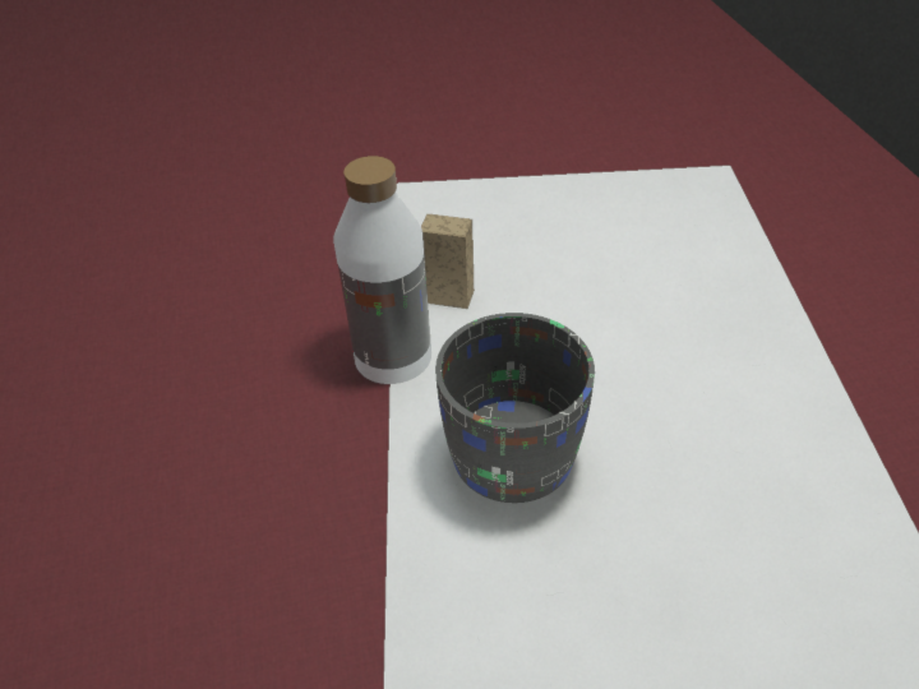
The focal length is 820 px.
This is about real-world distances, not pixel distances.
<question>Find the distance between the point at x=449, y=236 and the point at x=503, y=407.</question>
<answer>approx. 5.1 inches</answer>
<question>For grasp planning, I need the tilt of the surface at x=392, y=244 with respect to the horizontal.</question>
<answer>approx. 64°</answer>
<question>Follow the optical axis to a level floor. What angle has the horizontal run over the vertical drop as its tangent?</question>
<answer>approx. 45°</answer>
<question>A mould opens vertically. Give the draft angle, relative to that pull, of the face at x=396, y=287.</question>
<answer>approx. 0°</answer>
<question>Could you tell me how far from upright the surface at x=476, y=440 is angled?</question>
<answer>approx. 2°</answer>
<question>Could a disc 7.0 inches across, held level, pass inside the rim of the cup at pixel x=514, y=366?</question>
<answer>no</answer>
